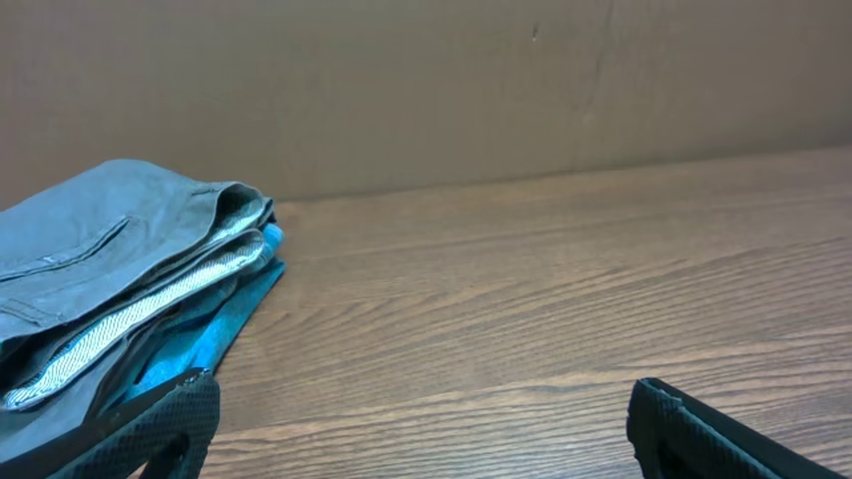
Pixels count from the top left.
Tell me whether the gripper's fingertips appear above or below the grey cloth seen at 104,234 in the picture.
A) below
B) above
A
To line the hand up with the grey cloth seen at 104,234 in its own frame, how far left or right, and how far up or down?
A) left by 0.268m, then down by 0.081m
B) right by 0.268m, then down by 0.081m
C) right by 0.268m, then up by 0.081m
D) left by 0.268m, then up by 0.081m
A
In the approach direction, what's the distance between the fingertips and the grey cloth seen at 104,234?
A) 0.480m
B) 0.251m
B
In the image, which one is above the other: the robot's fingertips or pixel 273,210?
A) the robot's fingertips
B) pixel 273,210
B
